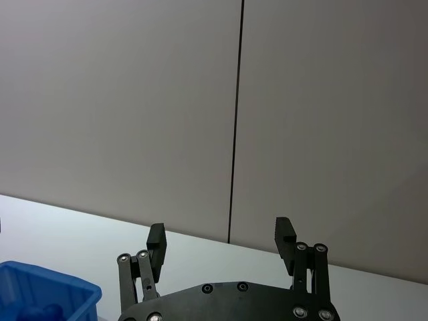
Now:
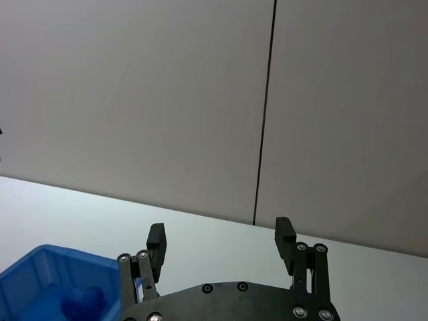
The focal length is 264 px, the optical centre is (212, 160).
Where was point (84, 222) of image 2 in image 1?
[59, 238]
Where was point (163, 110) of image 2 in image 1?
[139, 128]
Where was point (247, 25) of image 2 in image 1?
[214, 49]
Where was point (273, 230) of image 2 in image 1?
[248, 247]
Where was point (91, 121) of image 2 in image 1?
[72, 139]
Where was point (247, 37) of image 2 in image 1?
[215, 61]
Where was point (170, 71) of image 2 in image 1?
[145, 92]
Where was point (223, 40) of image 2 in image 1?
[193, 63]
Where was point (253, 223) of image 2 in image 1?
[228, 241]
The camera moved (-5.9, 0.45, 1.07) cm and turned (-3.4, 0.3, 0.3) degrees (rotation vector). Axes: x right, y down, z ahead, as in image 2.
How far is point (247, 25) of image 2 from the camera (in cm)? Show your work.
Same point in image 1: (214, 49)
Lens distortion: small
Without the rotation = (214, 49) rotated by (3.4, -0.3, -0.3) degrees = (212, 30)
Parallax in x = 212 − 247 = -35 px
Pixels from centre = 212 − 212 = 0 px
Depth = (focal length × move right − pixels from centre × move ahead) / parallax = (264 × (-5.9) − 0 × 1.07) / (-35) = (-1557.6 − 0) / (-35) = -1557.6 / (-35) = 44.5 cm
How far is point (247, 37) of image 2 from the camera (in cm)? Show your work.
Same point in image 1: (215, 61)
Lens distortion: small
Without the rotation = (215, 61) rotated by (3.4, -0.3, -0.3) degrees = (213, 43)
Parallax in x = 213 − 247 = -34 px
Pixels from centre = 213 − 212 = 1 px
Depth = (focal length × move right − pixels from centre × move ahead) / parallax = (264 × (-5.9) − 1 × 1.07) / (-34) = (-1557.6 − 1.07) / (-34) = -1558.67 / (-34) = 45.8 cm
